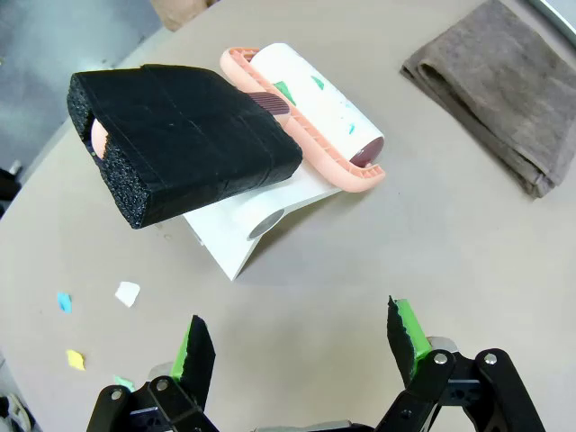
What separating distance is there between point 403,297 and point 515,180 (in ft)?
0.457

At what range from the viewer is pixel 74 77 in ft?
0.333

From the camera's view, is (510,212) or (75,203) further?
(75,203)

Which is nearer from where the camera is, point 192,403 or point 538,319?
point 192,403

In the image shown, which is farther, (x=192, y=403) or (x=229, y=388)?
(x=229, y=388)

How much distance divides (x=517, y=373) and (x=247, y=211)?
13.0 cm

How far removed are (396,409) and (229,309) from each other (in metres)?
0.187

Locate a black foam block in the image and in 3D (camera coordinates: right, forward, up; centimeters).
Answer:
(179, 140), at (-4.2, 11.0, 3.3)

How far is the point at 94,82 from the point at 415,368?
0.158 m

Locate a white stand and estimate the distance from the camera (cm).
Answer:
(262, 217), 15.3 cm

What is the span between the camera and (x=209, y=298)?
24.7 cm

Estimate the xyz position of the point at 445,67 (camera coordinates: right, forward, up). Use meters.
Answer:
(0.128, 0.230, 0.140)

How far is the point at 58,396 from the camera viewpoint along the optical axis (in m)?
0.256

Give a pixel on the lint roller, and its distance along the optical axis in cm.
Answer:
[316, 99], 18.9 cm

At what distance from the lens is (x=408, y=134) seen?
0.243m

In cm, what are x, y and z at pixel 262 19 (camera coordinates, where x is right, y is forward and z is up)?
(-3.1, 27.1, 20.9)

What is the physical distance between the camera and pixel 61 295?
26.5 centimetres

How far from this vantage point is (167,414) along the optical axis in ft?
0.262

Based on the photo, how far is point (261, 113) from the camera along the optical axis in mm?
150

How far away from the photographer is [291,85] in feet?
0.628
